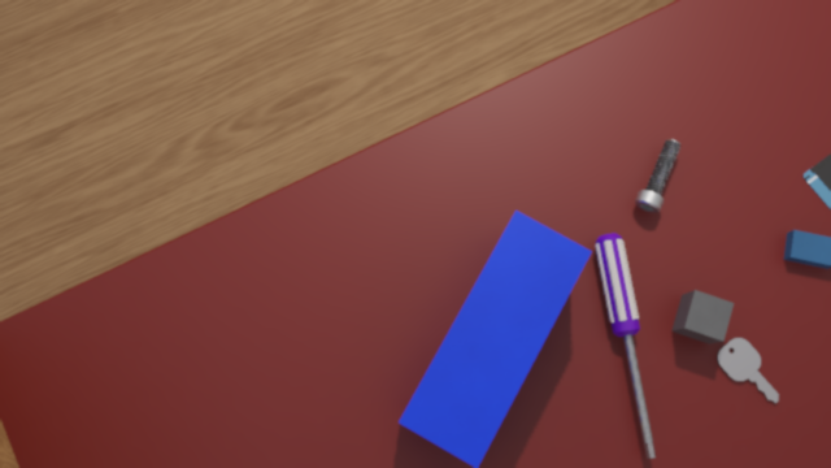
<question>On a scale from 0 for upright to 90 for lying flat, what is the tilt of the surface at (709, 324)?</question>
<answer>Roughly 90 deg.</answer>
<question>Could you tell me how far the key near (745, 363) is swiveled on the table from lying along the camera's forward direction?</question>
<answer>Roughly 40 deg.</answer>
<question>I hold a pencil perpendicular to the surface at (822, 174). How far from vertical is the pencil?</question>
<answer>Roughly 0 deg.</answer>
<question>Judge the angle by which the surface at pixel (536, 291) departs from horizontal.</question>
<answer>Roughly 0 deg.</answer>
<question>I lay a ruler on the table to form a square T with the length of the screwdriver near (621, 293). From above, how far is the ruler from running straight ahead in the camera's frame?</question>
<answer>Roughly 82 deg.</answer>
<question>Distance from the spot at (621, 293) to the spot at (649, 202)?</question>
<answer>Roughly 6.8 cm.</answer>
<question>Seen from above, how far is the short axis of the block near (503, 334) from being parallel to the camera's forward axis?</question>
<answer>Roughly 61 deg.</answer>
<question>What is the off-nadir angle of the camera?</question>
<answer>Roughly 12 deg.</answer>
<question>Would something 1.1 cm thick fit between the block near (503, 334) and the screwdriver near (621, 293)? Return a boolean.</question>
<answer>True</answer>
